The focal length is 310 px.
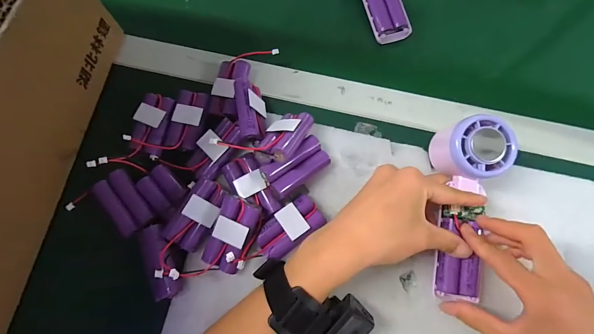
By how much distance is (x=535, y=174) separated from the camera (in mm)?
316

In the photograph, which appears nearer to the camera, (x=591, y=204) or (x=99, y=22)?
(x=591, y=204)

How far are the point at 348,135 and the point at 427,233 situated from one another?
13.0 cm

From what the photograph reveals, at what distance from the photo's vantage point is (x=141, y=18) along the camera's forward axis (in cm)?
45.3

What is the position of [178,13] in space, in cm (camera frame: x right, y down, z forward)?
(-17.3, -22.3, 45.6)

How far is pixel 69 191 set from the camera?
33.1 centimetres

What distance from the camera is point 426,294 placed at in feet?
0.97

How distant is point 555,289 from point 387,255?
0.12 metres

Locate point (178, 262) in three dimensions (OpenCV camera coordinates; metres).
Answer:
(-0.111, 0.089, 0.292)

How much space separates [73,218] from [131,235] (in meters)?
0.10

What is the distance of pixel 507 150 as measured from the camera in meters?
0.27

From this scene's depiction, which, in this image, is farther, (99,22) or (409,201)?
(99,22)

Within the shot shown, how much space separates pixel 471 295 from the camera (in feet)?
0.90

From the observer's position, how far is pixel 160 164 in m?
0.33

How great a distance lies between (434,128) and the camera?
33.5cm

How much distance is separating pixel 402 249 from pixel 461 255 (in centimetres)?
6.9

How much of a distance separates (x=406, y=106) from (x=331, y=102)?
8.4 centimetres

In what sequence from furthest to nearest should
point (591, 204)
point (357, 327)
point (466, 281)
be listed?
point (591, 204)
point (466, 281)
point (357, 327)

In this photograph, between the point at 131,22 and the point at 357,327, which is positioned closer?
the point at 357,327

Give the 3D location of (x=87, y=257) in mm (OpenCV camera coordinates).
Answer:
(-253, 110, 378)

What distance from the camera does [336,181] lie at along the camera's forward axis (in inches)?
12.77

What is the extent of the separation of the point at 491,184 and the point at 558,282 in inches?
4.56

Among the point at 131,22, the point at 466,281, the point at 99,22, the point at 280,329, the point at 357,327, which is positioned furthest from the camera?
the point at 131,22
